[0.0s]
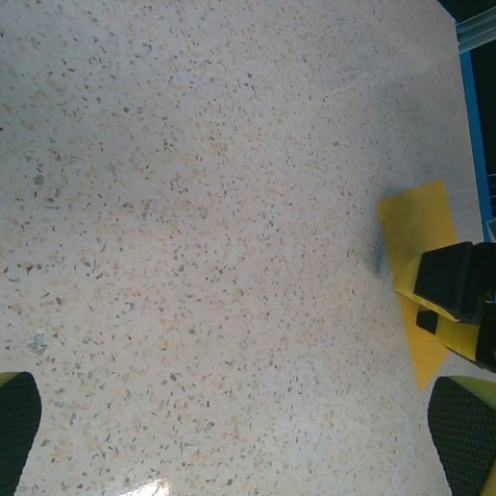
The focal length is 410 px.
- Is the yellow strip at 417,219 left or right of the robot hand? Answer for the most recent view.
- For the yellow strip at 417,219, it's right.
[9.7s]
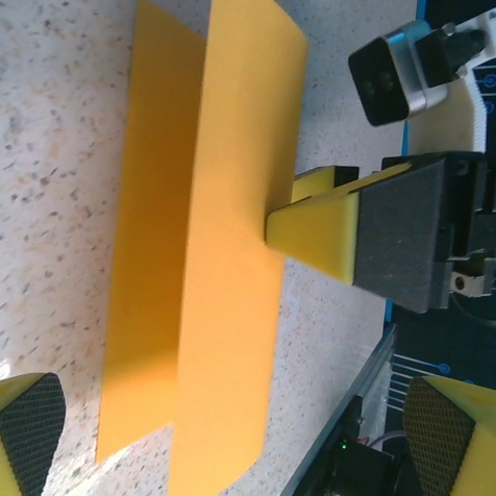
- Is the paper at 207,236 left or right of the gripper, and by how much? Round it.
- Roughly 1 cm left.
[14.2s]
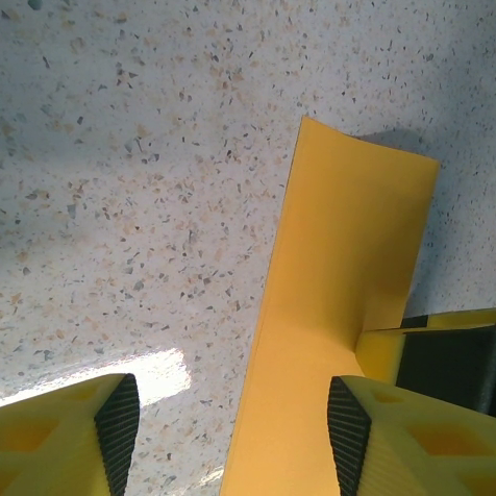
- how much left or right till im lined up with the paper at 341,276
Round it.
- My estimate is 6 cm right.
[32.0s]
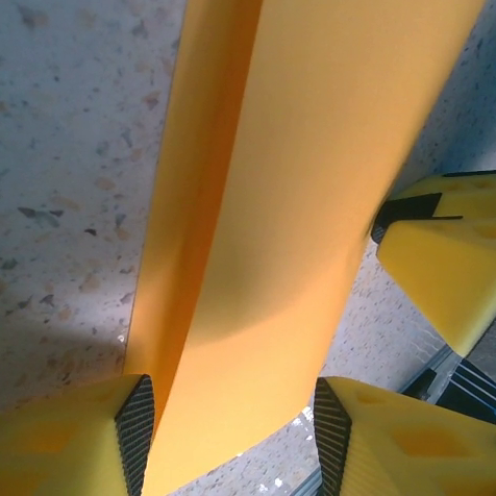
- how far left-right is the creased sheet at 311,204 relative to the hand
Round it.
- 2 cm right to line up with the creased sheet at 311,204.
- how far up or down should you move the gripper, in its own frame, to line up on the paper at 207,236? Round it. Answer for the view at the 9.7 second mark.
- Looks like 1 cm up.
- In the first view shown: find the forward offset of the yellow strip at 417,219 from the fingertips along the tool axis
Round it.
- It's 35 cm.
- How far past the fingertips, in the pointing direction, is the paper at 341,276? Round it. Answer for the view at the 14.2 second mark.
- It's 11 cm.
